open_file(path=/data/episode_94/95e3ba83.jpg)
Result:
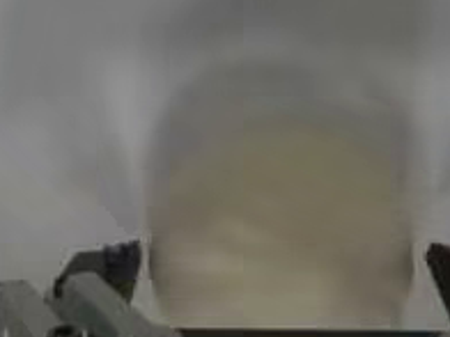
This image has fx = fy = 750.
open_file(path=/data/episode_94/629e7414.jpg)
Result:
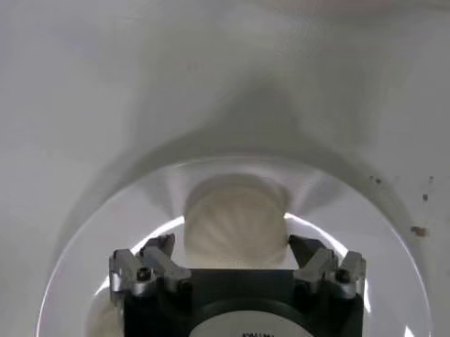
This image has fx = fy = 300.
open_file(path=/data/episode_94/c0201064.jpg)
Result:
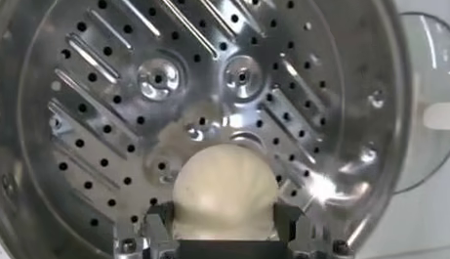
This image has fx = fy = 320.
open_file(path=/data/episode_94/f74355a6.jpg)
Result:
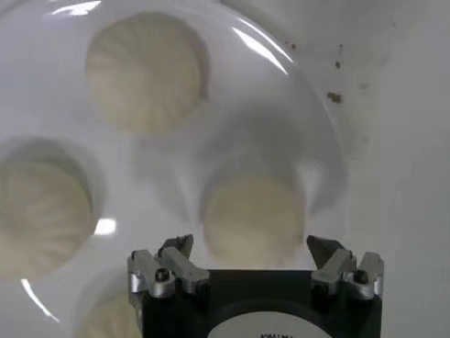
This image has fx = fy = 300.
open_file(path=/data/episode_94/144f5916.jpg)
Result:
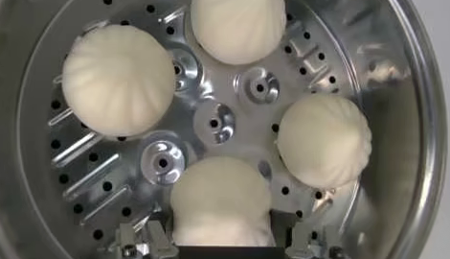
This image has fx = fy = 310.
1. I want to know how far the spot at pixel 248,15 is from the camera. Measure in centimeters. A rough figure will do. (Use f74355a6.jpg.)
25
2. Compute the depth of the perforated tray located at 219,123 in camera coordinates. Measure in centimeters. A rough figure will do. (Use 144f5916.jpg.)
25
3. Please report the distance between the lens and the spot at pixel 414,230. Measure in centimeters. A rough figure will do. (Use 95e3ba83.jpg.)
26
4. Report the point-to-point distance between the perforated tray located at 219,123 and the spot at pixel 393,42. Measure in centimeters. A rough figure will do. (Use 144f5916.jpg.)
14
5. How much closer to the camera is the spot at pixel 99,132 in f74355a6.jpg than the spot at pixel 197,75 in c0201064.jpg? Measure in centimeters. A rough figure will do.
4
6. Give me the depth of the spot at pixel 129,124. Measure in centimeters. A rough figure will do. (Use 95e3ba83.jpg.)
24
